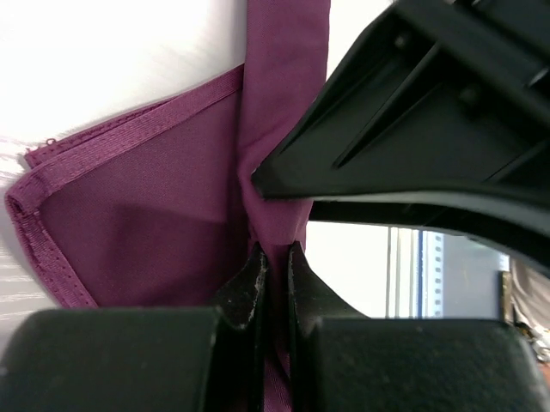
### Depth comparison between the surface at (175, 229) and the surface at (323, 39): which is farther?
surface at (323, 39)

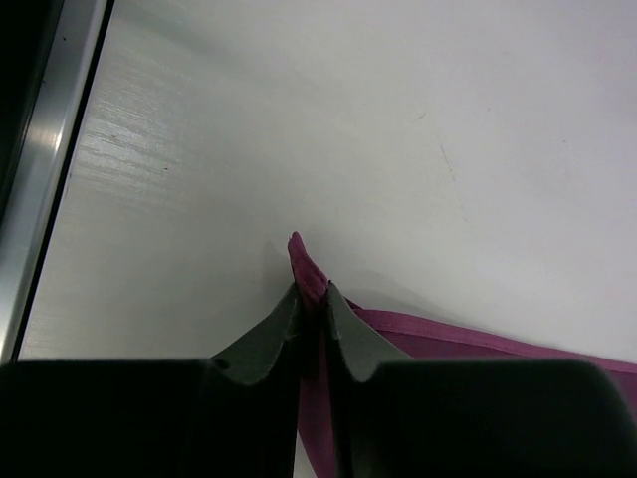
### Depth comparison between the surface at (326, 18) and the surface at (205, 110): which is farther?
surface at (326, 18)

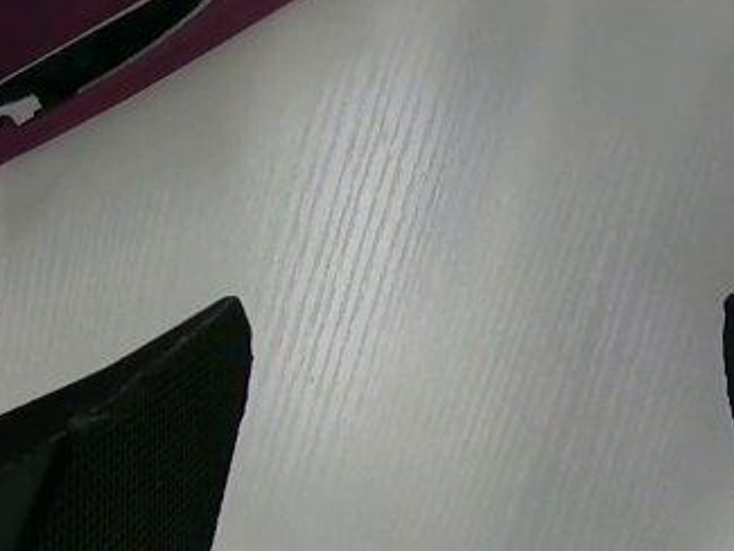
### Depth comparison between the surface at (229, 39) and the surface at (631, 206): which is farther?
surface at (229, 39)

